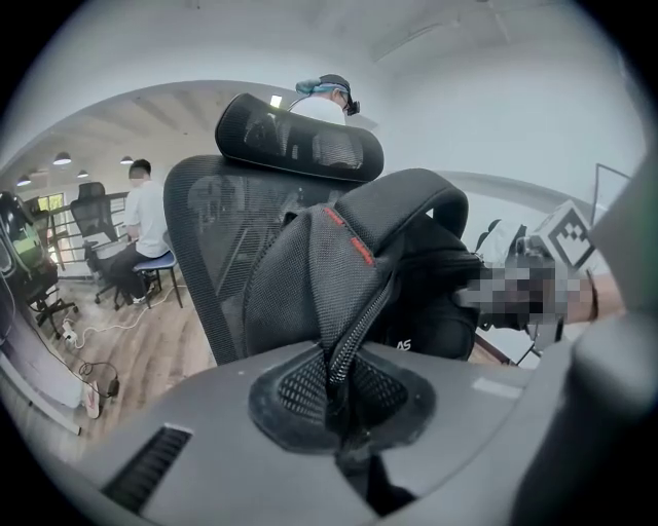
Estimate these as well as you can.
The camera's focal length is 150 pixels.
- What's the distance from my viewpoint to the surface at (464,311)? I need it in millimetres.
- It's 161 millimetres away.
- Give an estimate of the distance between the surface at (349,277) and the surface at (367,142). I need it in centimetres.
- That's roughly 37.8 centimetres.
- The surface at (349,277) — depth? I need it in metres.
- It's about 0.098 metres away.
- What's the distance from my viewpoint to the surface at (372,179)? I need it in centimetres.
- I'd estimate 35.8 centimetres.
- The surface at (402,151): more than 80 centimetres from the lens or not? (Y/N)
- Y
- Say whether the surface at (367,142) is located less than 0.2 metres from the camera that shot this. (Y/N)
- N
